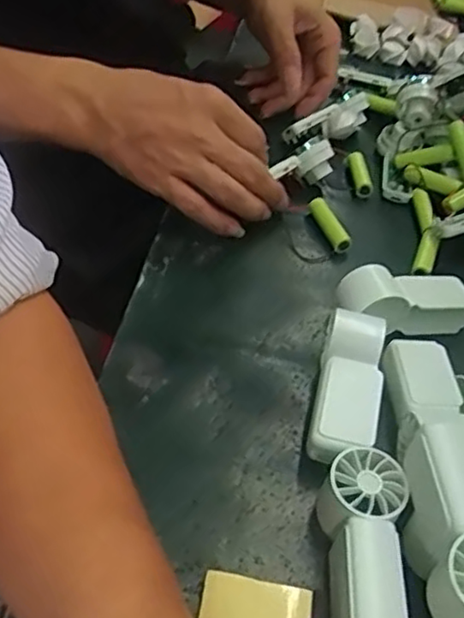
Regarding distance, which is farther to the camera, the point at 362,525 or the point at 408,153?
the point at 408,153

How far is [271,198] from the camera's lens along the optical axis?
482 mm

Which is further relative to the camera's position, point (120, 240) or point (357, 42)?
point (357, 42)

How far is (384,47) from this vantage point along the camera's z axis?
74.8 centimetres

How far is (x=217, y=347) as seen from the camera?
1.338 feet

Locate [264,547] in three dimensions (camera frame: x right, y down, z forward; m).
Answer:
(0.016, 0.117, 0.330)

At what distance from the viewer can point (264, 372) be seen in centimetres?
40.2

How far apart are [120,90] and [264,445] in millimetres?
260

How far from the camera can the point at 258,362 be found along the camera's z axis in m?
0.41

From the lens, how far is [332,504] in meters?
0.32

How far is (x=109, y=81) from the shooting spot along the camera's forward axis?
45.6 cm

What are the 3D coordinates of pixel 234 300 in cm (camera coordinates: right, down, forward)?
(0.1, -0.6, 43.7)

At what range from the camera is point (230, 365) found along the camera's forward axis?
0.40 metres

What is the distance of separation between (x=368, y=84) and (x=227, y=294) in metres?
0.33

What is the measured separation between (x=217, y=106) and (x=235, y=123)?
0.74 inches

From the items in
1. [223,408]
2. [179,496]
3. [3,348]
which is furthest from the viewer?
[223,408]

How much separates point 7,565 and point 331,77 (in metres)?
0.50

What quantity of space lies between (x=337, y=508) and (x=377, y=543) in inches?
0.97

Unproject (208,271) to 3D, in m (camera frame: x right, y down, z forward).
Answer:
(-0.016, -0.025, 0.450)

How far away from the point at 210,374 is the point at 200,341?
26mm

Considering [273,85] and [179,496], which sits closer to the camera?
[179,496]

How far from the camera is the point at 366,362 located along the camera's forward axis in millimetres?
379

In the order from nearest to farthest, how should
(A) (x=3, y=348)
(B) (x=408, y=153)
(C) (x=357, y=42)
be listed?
(A) (x=3, y=348), (B) (x=408, y=153), (C) (x=357, y=42)
